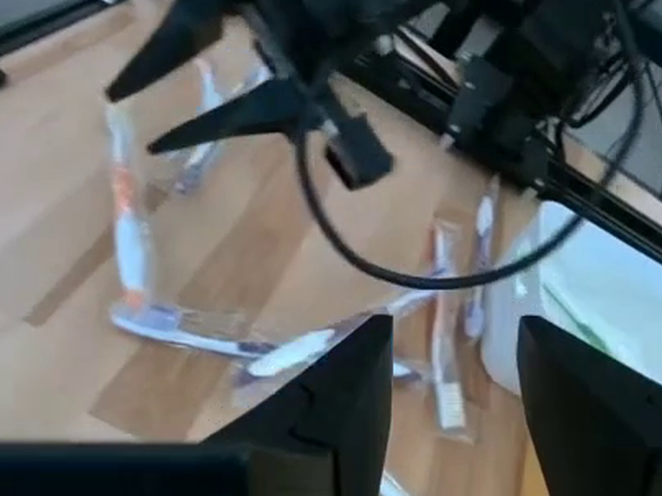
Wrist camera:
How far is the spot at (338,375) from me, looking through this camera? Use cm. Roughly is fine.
8 cm
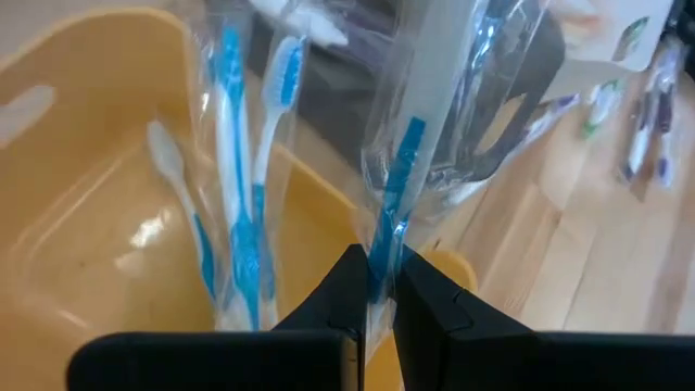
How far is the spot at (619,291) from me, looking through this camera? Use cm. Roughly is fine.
32 cm
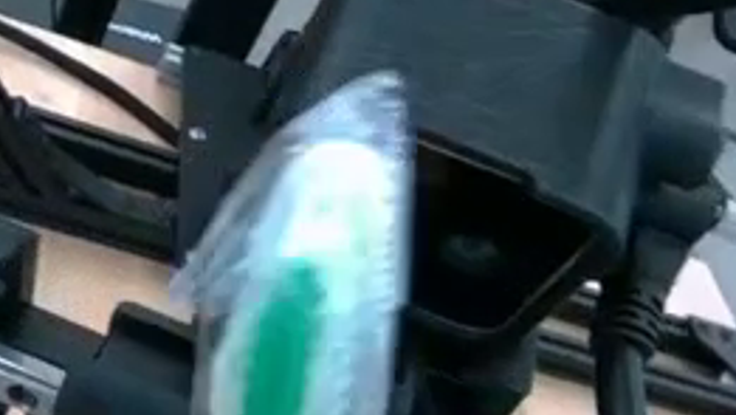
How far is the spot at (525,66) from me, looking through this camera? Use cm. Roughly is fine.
13 cm
